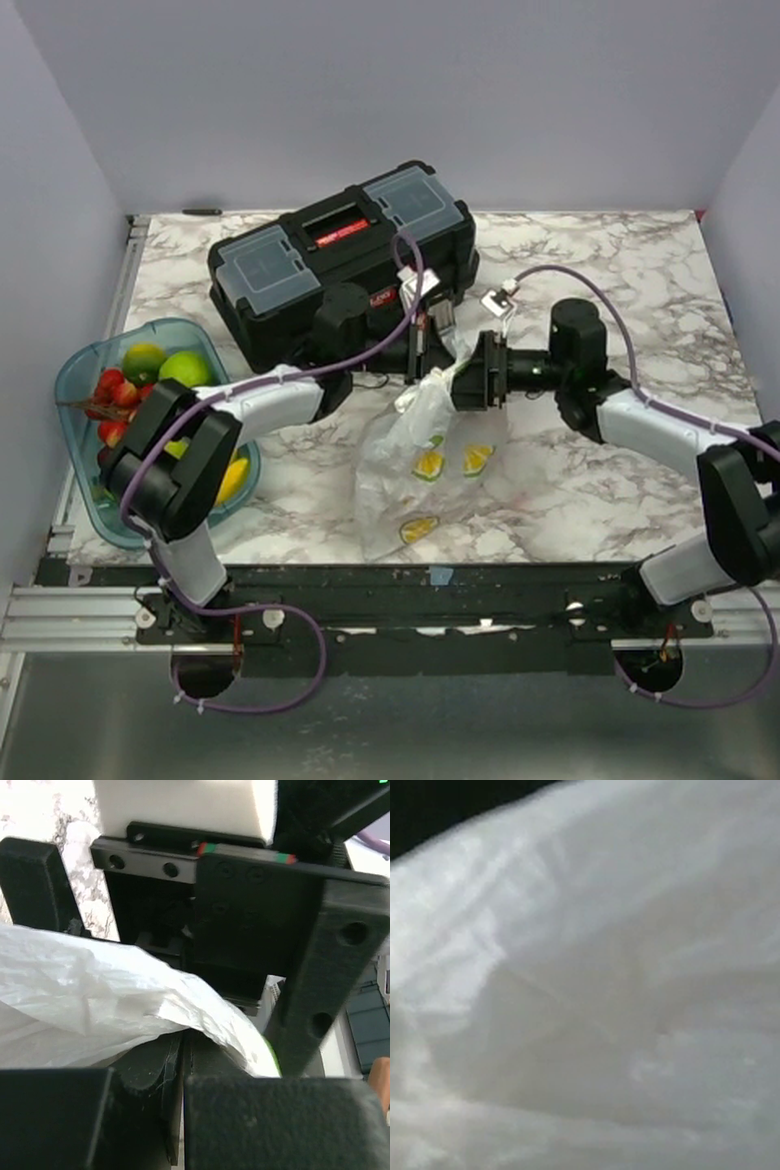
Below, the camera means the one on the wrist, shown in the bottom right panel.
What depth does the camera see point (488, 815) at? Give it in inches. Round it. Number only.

3

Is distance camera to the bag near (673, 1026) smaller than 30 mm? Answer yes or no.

No

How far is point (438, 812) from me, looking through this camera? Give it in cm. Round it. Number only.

8

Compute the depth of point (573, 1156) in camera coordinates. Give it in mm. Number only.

64

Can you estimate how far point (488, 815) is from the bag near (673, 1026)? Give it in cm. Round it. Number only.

3

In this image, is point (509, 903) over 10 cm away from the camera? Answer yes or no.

No

